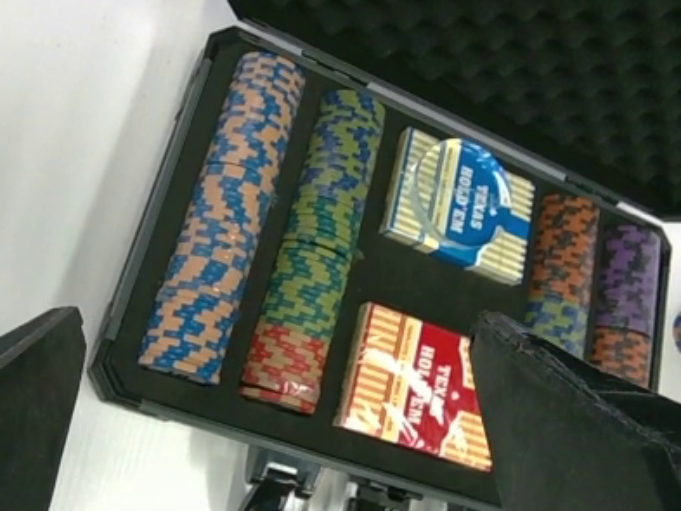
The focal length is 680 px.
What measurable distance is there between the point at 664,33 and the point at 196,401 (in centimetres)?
29.6

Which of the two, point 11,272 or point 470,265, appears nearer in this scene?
point 11,272

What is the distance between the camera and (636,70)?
14.97 inches

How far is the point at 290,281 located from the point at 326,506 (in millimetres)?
134

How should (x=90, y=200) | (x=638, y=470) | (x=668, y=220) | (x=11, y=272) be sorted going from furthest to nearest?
(x=668, y=220) > (x=90, y=200) > (x=11, y=272) > (x=638, y=470)

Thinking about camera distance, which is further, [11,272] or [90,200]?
[90,200]

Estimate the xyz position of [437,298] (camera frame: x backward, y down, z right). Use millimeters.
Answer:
(-384, 24, 53)

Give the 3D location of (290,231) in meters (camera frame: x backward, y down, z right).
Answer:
(-0.347, -0.013, -0.026)

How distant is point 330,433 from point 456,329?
3.75 inches

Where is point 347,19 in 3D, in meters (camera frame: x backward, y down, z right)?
(-0.368, -0.128, 0.003)

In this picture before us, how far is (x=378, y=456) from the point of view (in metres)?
0.348

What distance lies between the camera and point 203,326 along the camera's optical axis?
30.8 cm

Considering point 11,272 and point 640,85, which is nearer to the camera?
point 11,272

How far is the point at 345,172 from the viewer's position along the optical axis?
0.356 m

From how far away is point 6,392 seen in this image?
0.104 meters

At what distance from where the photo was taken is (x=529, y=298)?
0.411 metres

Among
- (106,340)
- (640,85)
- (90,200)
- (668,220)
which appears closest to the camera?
(106,340)

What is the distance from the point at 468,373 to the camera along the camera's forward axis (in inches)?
14.69

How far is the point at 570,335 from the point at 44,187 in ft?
1.000

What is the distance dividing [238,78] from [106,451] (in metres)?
0.206

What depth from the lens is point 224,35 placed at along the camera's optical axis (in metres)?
0.360

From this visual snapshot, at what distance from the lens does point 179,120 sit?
363 mm

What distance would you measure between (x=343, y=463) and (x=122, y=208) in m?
0.181
